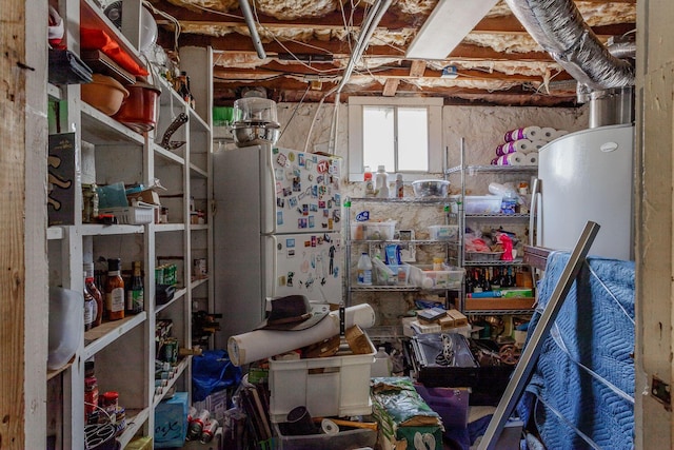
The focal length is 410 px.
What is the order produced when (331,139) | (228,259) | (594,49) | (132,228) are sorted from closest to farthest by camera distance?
(132,228) < (594,49) < (228,259) < (331,139)

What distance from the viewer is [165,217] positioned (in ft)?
6.97

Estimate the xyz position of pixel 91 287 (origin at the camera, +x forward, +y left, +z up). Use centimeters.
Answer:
(137, 82, -21)

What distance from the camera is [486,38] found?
2883mm

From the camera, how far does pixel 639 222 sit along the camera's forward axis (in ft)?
2.19

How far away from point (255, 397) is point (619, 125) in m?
2.23

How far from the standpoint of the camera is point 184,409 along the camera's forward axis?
2.07 meters

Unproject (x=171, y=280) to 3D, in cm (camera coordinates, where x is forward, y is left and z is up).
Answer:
(216, 87, -29)

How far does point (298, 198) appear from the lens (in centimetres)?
287

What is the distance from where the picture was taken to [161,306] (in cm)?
183

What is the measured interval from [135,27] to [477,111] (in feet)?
11.1

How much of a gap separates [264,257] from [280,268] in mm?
135

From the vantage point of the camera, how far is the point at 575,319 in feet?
6.44

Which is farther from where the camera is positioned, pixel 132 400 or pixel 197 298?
pixel 197 298

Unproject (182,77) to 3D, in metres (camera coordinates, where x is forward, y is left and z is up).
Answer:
(2.41, 0.91, 0.87)

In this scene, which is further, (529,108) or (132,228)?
(529,108)

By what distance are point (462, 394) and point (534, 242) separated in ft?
5.01

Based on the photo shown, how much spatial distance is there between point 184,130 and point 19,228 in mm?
1938

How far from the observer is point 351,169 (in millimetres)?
3971

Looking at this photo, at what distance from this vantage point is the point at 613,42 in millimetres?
2643

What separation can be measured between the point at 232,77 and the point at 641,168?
10.9 ft

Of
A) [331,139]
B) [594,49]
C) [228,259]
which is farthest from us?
[331,139]

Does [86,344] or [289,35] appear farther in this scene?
[289,35]
